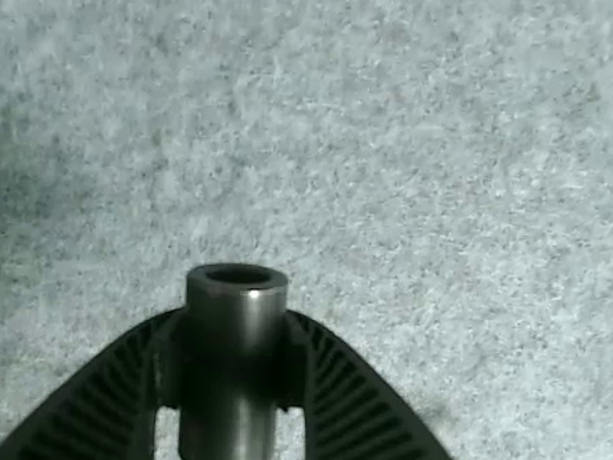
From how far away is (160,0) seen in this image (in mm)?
195

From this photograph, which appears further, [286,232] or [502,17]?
[502,17]

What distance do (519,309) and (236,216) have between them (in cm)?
10.9

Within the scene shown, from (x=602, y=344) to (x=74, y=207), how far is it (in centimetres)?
19.5

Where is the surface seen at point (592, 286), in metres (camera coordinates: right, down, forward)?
(0.106, 0.021, 0.242)

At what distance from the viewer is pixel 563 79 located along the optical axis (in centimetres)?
23.8

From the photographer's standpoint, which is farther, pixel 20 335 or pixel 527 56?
pixel 527 56

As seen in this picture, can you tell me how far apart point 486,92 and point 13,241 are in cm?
16.8

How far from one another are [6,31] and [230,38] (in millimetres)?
69

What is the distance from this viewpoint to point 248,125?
204 mm

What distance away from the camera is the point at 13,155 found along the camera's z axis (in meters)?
0.183

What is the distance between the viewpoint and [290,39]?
208 millimetres

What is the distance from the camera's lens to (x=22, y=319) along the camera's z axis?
0.184 metres

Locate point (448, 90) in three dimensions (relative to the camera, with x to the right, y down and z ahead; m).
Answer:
(0.050, -0.050, 0.225)

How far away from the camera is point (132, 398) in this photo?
3.93 inches

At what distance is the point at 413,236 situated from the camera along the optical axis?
0.727 ft

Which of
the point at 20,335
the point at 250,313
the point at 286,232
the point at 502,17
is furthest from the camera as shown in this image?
the point at 502,17

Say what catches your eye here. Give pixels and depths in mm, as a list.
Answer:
- dark cylindrical sleeve (233, 355): 116 mm
